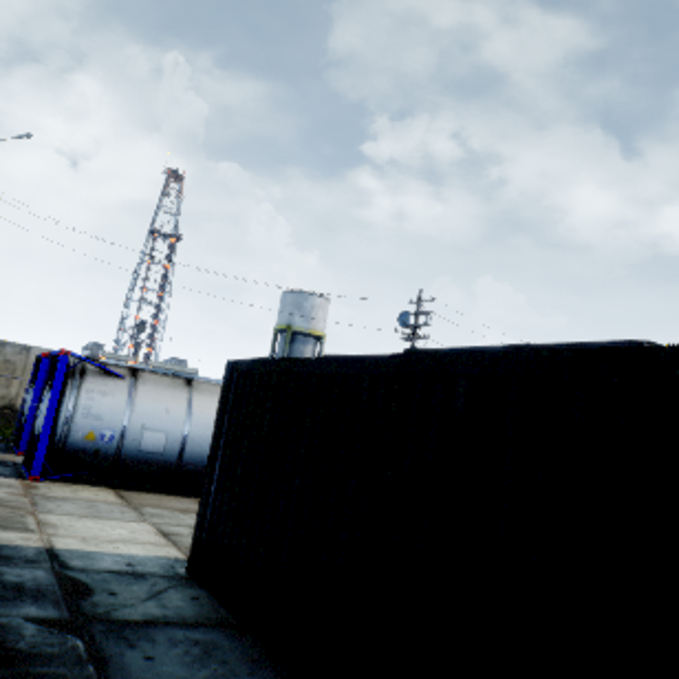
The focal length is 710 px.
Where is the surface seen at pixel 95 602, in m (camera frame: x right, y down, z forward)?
(-2.72, 2.84, 8.10)

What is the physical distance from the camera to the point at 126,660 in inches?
260

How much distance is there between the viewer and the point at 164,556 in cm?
1101

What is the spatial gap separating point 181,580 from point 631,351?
7.43 m

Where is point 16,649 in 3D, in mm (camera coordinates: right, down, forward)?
(-2811, 2621, 6372)

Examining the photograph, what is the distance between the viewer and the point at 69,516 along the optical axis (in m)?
12.8

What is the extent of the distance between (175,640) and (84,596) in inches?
60.8

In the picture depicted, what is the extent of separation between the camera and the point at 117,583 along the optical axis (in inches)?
357

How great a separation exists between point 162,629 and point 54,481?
1045 cm

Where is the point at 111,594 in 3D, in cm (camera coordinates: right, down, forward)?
(-269, 289, 854)

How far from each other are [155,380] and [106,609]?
34.3 ft

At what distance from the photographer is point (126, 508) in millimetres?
14888

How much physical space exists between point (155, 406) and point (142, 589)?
903cm

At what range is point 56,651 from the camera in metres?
6.49

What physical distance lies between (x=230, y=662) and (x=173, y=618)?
1.30 meters

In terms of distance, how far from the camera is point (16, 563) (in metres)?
9.14

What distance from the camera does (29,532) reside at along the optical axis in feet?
36.2

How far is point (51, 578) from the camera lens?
8736 mm
